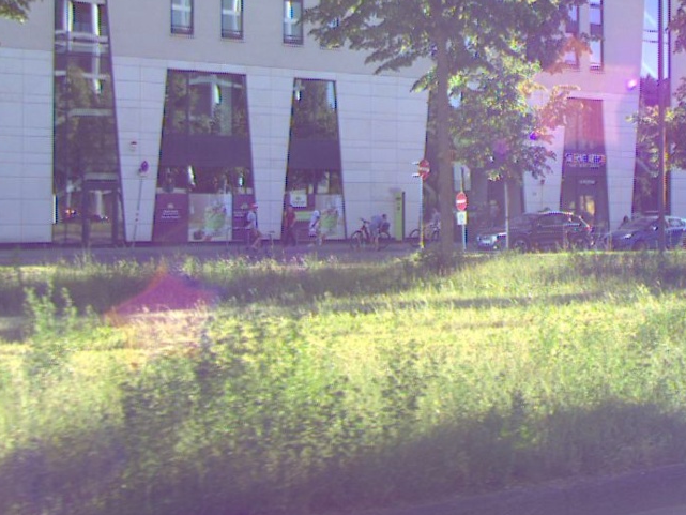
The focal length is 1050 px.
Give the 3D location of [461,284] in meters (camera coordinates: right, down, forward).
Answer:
(1.86, 0.39, 16.22)

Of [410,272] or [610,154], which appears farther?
[610,154]

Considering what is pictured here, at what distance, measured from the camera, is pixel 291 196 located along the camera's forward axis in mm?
45255

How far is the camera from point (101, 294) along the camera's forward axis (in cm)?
1405

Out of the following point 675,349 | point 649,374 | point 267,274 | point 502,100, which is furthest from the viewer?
point 502,100

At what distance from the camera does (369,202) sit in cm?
4669

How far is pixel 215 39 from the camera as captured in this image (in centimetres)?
4321

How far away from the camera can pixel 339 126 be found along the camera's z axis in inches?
1809

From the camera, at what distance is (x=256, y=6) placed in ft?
144

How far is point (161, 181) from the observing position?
42.1 meters

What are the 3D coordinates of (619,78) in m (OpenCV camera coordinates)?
(14.23, -8.81, 52.87)

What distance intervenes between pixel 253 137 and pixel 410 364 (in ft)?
124

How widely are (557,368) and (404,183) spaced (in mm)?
40633

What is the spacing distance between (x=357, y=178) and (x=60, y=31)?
13.7 m

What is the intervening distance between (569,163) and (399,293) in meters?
39.3

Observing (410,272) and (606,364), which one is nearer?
(606,364)

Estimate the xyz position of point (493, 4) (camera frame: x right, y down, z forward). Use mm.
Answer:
(2801, -4492, 19087)

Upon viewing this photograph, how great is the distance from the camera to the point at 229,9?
43.6 m

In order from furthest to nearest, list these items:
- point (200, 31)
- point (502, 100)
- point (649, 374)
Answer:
point (200, 31)
point (502, 100)
point (649, 374)

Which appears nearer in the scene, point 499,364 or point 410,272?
point 499,364

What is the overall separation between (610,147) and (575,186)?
2831 mm

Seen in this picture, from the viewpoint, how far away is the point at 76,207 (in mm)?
44404

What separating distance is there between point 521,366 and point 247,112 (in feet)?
124
